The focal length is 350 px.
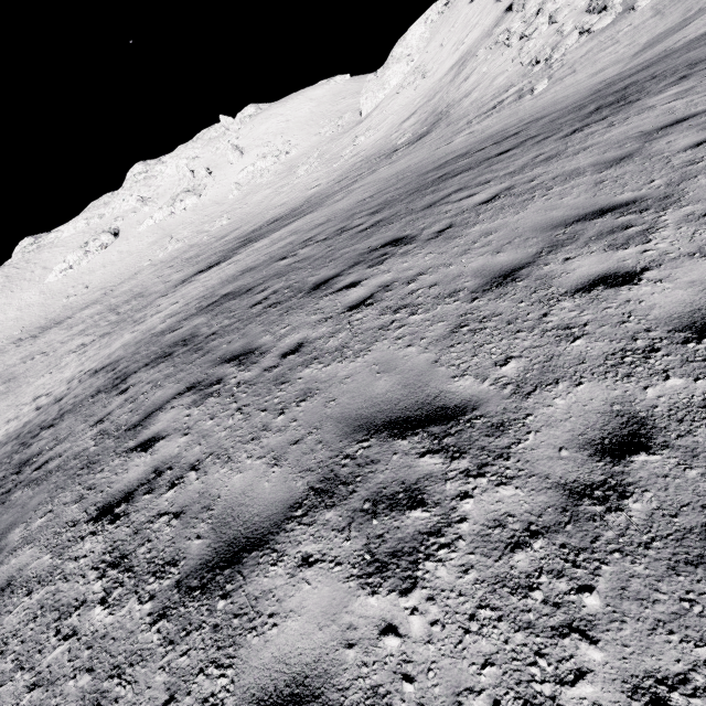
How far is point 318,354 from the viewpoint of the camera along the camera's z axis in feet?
15.9

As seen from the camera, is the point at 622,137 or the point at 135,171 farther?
the point at 135,171

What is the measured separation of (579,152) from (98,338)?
1181 inches

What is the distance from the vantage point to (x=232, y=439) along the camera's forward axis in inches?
155

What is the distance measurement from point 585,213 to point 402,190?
9.84 meters

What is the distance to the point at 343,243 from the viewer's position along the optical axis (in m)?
10.4

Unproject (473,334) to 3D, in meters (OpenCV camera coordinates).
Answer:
(1.24, -0.19, 3.61)

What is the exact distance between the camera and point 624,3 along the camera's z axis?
19.7 m

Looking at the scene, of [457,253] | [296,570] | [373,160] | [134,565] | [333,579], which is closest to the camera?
[333,579]

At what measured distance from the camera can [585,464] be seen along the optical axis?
2.08m

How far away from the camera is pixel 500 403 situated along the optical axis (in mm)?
2725

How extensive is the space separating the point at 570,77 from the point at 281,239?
16845 mm

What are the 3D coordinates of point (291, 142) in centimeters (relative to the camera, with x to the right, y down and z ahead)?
(-943, -3237, 5438)

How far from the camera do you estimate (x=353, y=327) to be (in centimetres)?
507

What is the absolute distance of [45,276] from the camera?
184 ft

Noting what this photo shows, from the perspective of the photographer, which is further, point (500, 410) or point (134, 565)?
point (134, 565)

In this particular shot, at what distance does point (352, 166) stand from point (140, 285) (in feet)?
88.6

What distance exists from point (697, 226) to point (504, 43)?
3551cm

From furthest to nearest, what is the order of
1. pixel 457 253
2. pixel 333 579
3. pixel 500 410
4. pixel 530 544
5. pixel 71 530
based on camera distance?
pixel 457 253
pixel 71 530
pixel 500 410
pixel 333 579
pixel 530 544

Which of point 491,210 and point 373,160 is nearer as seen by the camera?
point 491,210

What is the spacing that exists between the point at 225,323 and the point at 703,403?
28.1 feet

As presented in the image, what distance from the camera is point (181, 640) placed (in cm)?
222

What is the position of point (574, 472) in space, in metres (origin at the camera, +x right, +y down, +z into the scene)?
(1.29, 0.70, 2.06)
